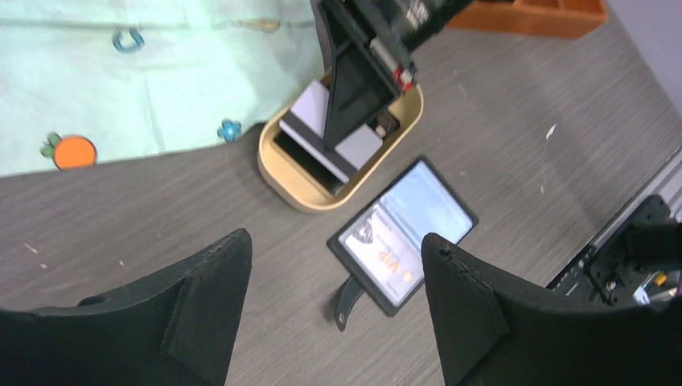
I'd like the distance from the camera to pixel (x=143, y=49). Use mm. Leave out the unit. 329
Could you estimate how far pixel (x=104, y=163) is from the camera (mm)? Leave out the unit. 308
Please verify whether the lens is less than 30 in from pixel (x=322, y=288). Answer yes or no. Yes.
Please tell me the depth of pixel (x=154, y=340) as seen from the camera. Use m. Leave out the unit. 0.072
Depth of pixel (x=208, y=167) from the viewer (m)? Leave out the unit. 0.335
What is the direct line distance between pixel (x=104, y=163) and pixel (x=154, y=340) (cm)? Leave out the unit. 29.8
